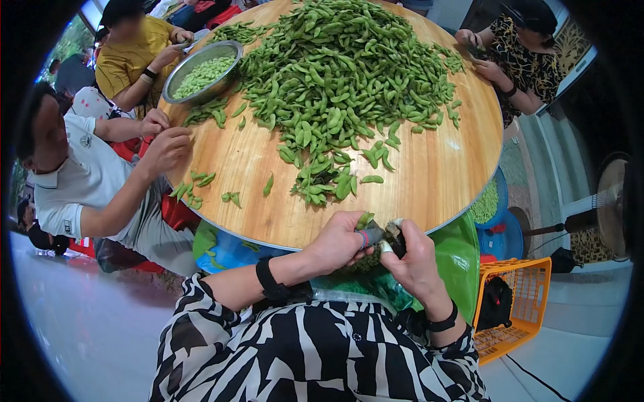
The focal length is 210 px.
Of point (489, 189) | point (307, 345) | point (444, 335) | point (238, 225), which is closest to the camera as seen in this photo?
point (307, 345)

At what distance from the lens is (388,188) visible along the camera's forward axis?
374 mm

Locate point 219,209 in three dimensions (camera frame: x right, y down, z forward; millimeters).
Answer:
(-206, -1, 370)

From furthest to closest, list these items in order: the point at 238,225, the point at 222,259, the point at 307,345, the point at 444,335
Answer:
1. the point at 222,259
2. the point at 238,225
3. the point at 444,335
4. the point at 307,345

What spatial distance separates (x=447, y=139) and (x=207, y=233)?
0.63 meters

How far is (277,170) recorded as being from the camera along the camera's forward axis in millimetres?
383

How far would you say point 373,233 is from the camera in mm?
287

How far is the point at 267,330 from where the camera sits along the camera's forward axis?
0.660 ft

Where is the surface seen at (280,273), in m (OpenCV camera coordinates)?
(-0.058, 0.084, 0.260)

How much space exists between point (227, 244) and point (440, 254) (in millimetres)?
527

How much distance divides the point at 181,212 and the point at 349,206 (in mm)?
764

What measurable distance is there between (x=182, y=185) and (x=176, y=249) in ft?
1.09

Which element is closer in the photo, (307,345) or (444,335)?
(307,345)

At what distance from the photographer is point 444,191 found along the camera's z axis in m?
0.37

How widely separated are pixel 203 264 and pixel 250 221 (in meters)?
0.21

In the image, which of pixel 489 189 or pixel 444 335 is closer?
pixel 444 335

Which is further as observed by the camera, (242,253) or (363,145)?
(242,253)

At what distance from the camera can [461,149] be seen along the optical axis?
38.8 cm

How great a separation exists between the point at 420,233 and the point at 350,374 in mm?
197

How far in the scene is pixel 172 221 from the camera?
27.94 inches

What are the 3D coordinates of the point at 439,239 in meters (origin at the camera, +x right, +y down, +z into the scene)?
(0.296, 0.076, 0.464)

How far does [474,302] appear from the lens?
0.37 m

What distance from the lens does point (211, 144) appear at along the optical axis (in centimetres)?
39.9
